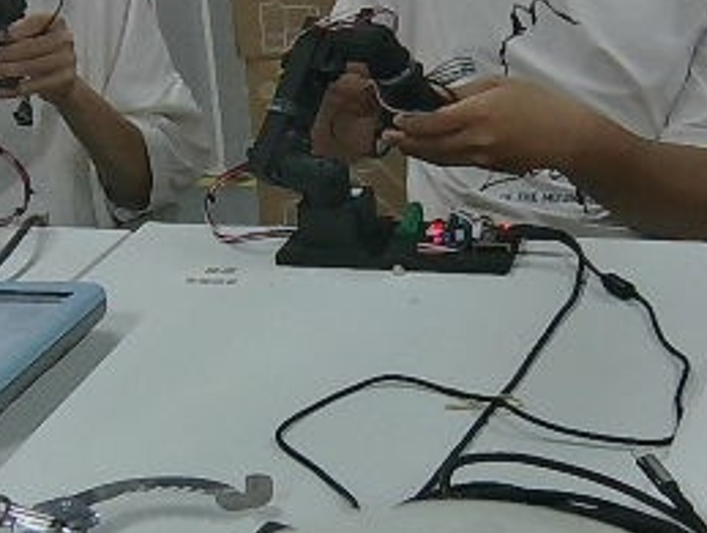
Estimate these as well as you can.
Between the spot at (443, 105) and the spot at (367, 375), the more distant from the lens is the spot at (443, 105).
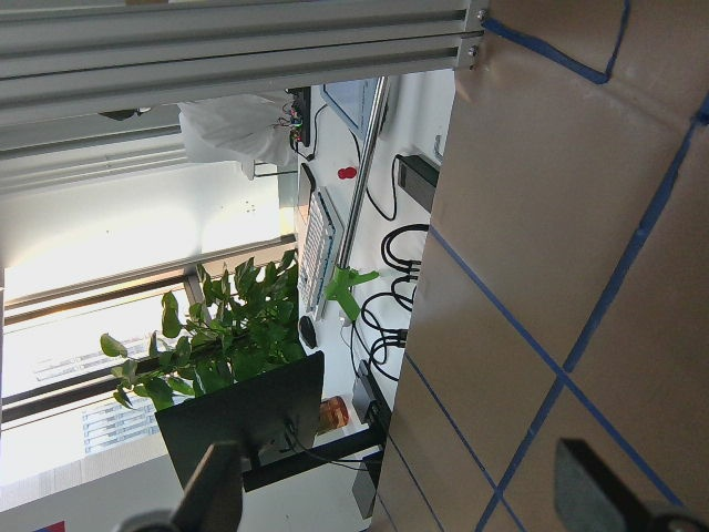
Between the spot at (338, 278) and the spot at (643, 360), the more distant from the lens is the spot at (338, 278).
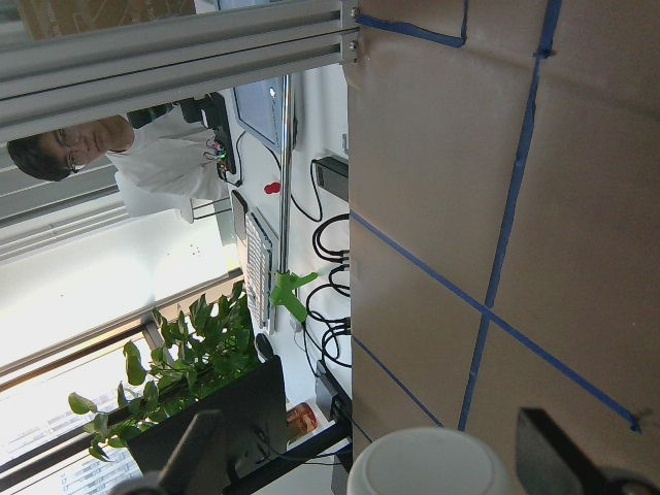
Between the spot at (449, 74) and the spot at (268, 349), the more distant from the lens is the spot at (268, 349).
